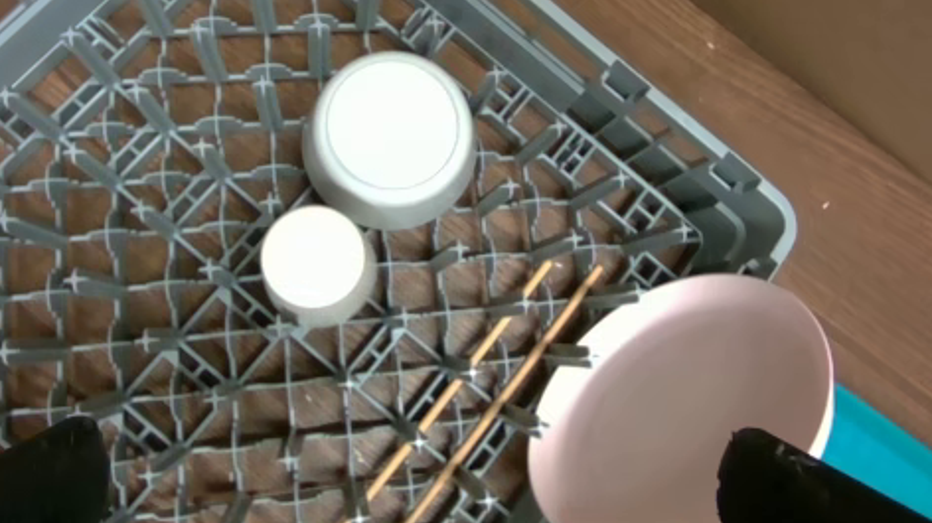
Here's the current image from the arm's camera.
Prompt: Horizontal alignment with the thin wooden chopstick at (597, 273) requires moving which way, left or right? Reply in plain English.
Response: Relative to the gripper, the thin wooden chopstick at (597, 273) is on the right.

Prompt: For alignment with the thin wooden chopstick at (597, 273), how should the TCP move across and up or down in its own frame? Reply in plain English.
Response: Aligning the claw with the thin wooden chopstick at (597, 273) in the gripper's frame takes 5.3 in to the right and 6.7 in down.

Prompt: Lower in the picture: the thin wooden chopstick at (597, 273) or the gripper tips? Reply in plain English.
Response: The gripper tips are lower in the picture.

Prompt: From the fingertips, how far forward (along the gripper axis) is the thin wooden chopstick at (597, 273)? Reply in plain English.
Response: To be level with the thin wooden chopstick at (597, 273), the gripper must still advance 13.7 in.

